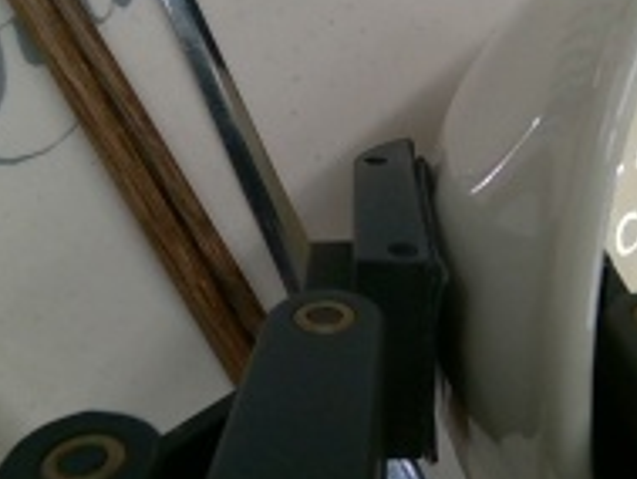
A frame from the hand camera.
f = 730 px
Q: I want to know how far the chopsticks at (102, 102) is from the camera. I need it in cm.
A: 12.4 cm
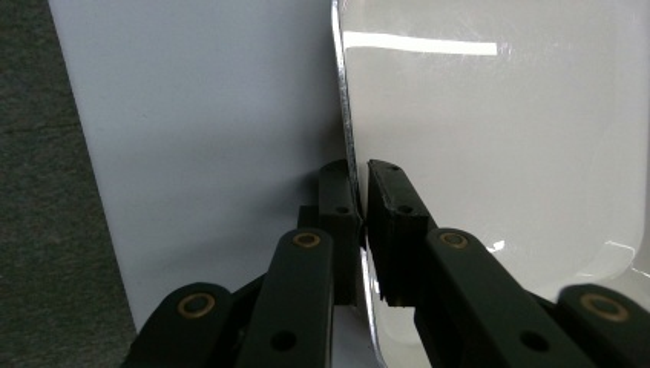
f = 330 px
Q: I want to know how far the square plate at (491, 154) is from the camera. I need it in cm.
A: 11.1 cm
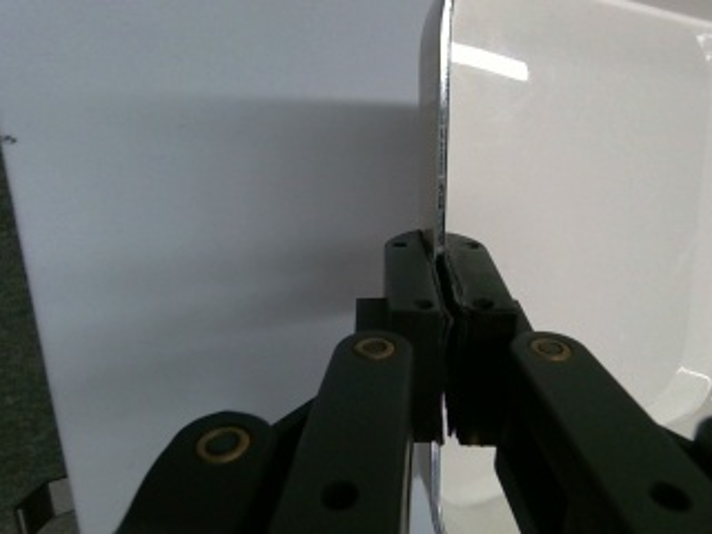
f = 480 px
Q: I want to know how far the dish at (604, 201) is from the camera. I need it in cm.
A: 15.1 cm
